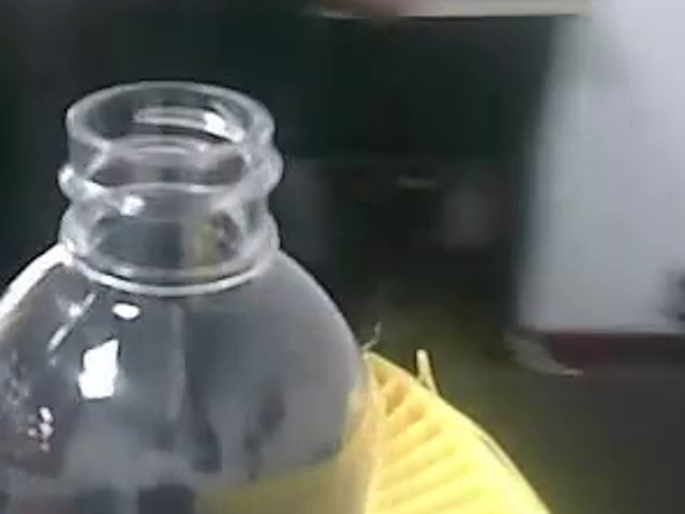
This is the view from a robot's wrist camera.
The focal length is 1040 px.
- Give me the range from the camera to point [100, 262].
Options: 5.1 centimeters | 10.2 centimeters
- 10.2 centimeters
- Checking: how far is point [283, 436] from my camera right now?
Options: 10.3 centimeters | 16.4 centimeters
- 10.3 centimeters
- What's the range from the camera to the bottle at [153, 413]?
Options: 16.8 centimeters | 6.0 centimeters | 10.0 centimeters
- 10.0 centimeters
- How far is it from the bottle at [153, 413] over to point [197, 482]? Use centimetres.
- 0.8 centimeters
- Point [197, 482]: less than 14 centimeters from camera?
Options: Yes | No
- Yes
